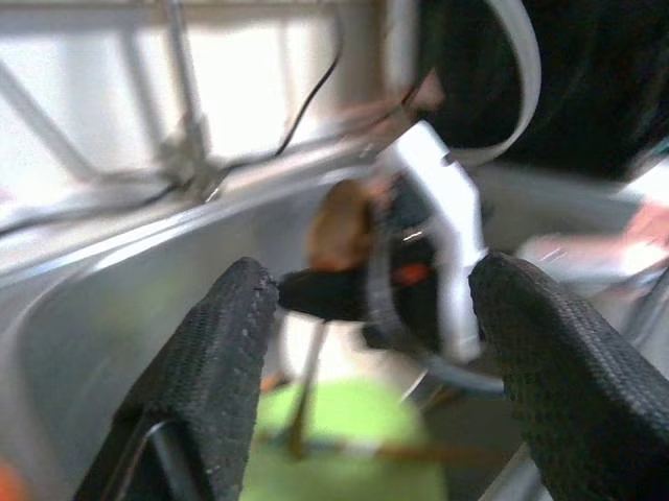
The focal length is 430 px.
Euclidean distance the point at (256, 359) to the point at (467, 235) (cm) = 13.8
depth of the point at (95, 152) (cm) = 44.6
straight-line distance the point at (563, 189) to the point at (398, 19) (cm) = 32.6
